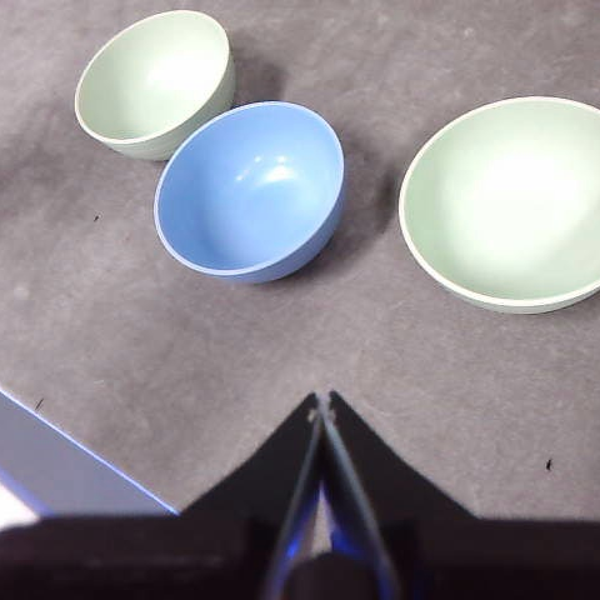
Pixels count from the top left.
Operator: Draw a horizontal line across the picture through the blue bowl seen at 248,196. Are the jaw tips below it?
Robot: yes
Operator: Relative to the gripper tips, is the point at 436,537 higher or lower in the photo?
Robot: lower
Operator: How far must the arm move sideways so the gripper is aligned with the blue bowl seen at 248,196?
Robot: left 2.3 inches
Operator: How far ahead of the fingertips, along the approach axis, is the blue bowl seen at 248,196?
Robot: 12.6 inches
